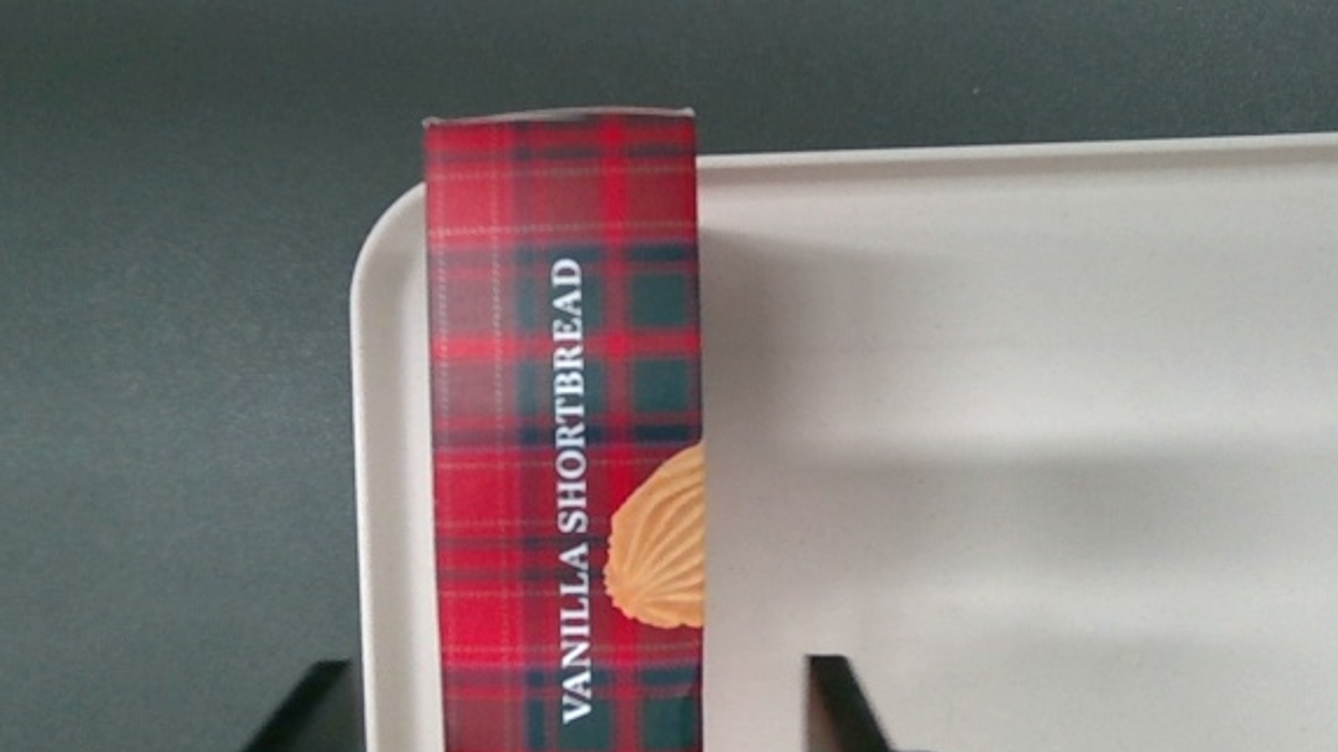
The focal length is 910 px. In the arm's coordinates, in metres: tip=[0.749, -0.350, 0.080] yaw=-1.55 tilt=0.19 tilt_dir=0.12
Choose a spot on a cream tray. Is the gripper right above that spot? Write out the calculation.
Cream tray: at (1058, 468)
Spot straight below the gripper: (574, 675)
Gap right in the picture ≈ 0.118 m
Gap up in the picture ≈ 0.032 m
Picture right, in the arm's axes = (cos(yaw), sin(yaw)) = (cos(-1.55), sin(-1.55)) = (0.021, -1.000)
Picture up, in the arm's axes = (-sin(yaw), cos(yaw)) = (1.000, 0.021)
Move = gap right × picture right + gap up × picture up = 0.118 × (0.021, -1.000) + 0.032 × (1.000, 0.021) = (0.034, -0.117) m
New position = tip + move = (0.749, -0.350) + (0.034, -0.117) = (0.783, -0.467) m
Distance to move = √(0.034² + (-0.117)²) = 0.122 m
Lined up (within 0.02 m)? 0.122 ≥ 0.02, so no
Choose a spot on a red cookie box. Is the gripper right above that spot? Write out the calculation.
Red cookie box: at (566, 514)
Spot straight below the gripper: (574, 675)
Gap right in the picture ≈ 0.003 m
Gap up in the picture ≈ 0.034 m
Picture right, in the arm's axes = (cos(yaw), sin(yaw)) = (cos(-1.55), sin(-1.55)) = (0.021, -1.000)
Picture up, in the arm's axes = (-sin(yaw), cos(yaw)) = (1.000, 0.021)
Move = gap right × picture right + gap up × picture up = 0.003 × (0.021, -1.000) + 0.034 × (1.000, 0.021) = (0.034, -0.002) m
New position = tip + move = (0.749, -0.350) + (0.034, -0.002) = (0.783, -0.352) m
Distance to move = √(0.034² + (-0.002)²) = 0.034 m
Lined up (within 0.02 m)? 0.034 ≥ 0.02, so no
